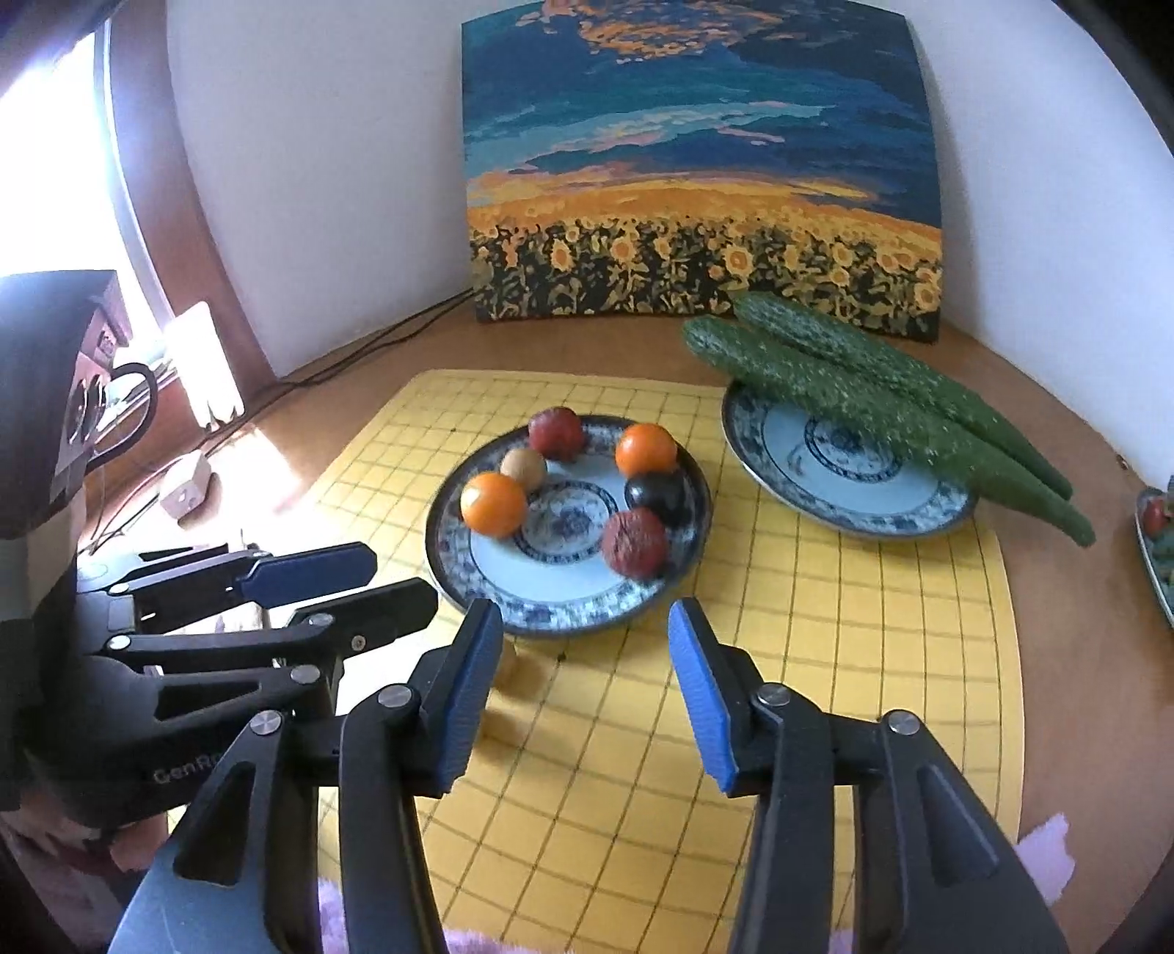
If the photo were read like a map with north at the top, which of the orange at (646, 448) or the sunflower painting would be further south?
the orange
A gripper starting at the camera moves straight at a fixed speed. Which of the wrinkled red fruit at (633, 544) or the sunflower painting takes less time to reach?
the wrinkled red fruit
